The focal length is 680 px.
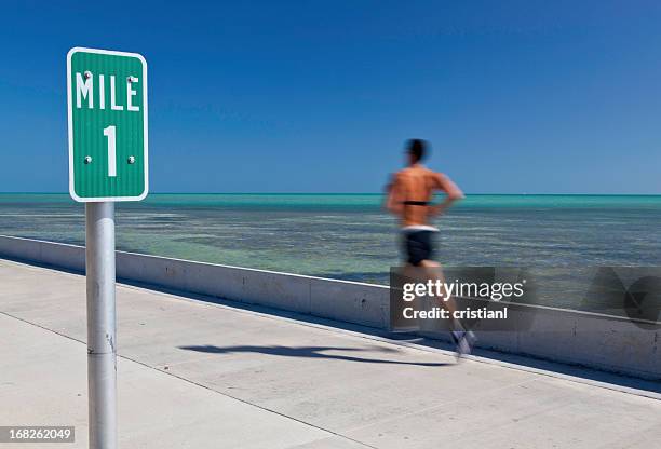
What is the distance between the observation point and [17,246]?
1606 centimetres

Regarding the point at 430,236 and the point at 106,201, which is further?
the point at 430,236

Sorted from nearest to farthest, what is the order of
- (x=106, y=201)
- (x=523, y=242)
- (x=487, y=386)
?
(x=106, y=201)
(x=487, y=386)
(x=523, y=242)

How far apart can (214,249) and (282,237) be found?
7.75m

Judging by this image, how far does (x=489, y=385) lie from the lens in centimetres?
538

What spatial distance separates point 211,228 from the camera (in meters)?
43.5

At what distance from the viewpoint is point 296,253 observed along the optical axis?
2431 centimetres

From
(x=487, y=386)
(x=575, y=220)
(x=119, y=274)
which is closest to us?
(x=487, y=386)

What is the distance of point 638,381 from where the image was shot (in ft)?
18.4

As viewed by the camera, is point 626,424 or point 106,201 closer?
point 106,201

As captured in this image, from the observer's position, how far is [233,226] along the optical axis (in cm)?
4678

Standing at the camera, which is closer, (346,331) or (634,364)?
(634,364)

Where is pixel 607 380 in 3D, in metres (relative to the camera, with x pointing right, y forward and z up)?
(2.30, 5.64, -1.29)

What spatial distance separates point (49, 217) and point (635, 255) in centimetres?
4933

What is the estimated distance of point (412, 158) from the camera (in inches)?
247

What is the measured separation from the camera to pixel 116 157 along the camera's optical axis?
7.95 ft

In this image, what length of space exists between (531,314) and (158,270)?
6.81 meters

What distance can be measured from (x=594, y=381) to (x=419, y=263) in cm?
178

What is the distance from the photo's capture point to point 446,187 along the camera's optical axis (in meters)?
6.16

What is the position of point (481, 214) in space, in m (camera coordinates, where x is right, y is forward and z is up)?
(17.29, 78.06, 1.18)

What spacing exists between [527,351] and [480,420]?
6.83 ft

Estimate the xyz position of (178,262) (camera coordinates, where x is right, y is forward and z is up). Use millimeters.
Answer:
(-2422, 10859, -612)

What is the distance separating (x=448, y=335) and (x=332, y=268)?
12.4 meters
